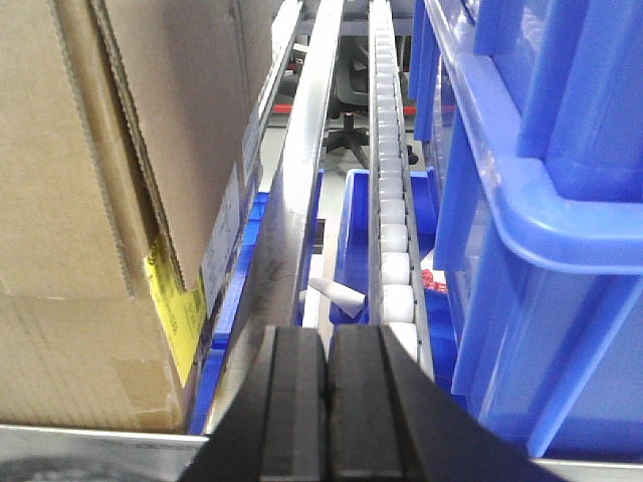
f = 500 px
The spot at <364, 345> has a depth from the camera of 10.0 cm.
The distance between the camera and the tall blue plastic bin @ <544, 201> comes out to 16.6 cm.
In camera coordinates, the spot at <236, 220> has a depth of 37.3 cm.
Between the spot at <619, 251> and the spot at <198, 256>, the nearer to the camera turns out to be the spot at <619, 251>.
Seen from the camera, the spot at <340, 356> lies at a depth of 9.8 cm.
Seen from the camera, of the spot at <68, 412> and the spot at <375, 65> the further one is the spot at <375, 65>.
